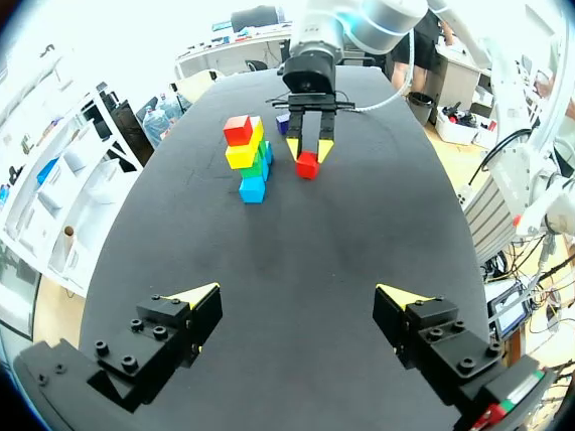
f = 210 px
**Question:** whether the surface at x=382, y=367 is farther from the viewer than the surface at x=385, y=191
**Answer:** No

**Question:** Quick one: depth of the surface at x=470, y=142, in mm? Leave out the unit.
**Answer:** 1424

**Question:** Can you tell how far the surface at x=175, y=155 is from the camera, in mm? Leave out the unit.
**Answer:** 449

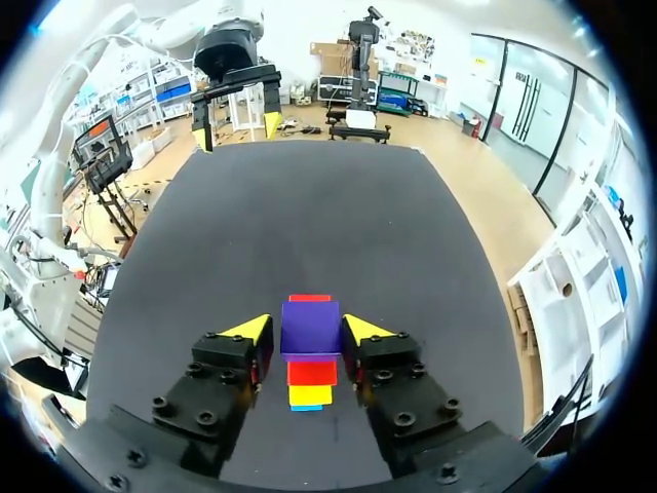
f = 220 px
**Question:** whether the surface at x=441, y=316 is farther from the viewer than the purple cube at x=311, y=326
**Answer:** Yes

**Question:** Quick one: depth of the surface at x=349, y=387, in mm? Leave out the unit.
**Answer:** 195

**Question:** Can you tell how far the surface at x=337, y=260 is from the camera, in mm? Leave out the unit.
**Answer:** 307

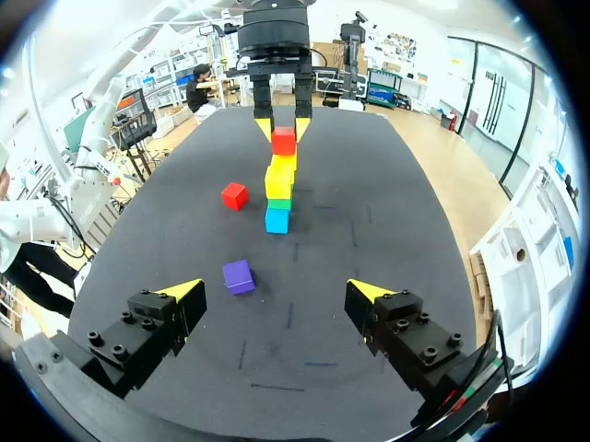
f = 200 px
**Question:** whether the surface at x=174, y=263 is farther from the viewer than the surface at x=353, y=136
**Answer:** No

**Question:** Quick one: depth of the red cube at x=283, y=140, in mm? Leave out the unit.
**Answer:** 242

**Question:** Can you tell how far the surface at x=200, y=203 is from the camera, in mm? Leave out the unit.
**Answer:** 334

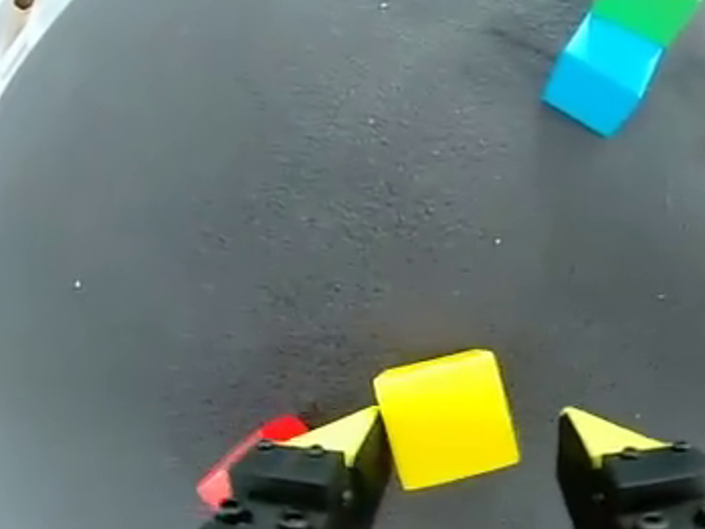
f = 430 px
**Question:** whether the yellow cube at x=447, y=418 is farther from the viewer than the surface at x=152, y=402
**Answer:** No

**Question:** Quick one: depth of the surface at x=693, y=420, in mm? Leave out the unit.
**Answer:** 107

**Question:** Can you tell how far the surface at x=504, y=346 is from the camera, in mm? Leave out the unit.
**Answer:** 127

